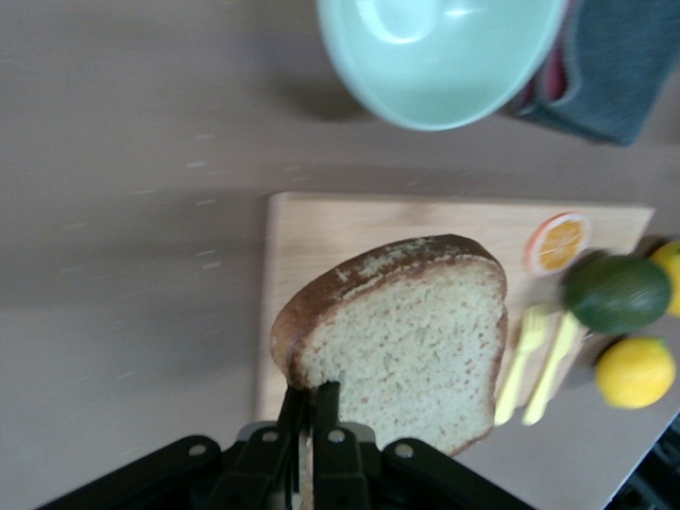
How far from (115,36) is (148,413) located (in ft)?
0.860

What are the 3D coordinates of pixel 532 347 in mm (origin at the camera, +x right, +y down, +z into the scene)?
(179, 86, 385)

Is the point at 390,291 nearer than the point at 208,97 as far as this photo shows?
Yes

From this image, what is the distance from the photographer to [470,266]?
0.160 m

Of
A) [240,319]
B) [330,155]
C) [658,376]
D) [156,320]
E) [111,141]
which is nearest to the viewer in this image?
[111,141]

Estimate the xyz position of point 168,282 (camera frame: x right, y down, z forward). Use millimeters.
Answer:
(-114, 17, 269)

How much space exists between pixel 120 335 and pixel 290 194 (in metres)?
0.151

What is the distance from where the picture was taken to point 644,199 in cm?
36.6

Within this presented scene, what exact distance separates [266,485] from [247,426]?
0.037 metres

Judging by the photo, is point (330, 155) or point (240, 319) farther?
point (240, 319)

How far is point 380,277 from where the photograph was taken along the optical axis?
14.3 cm

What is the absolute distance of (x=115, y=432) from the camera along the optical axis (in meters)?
0.318

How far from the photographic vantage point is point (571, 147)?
1.027 ft

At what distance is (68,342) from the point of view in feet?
0.881

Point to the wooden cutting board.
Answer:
(319,244)

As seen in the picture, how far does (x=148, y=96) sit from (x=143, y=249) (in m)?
0.091

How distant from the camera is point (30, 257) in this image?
23.5 centimetres

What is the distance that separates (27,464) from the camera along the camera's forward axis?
0.307 metres
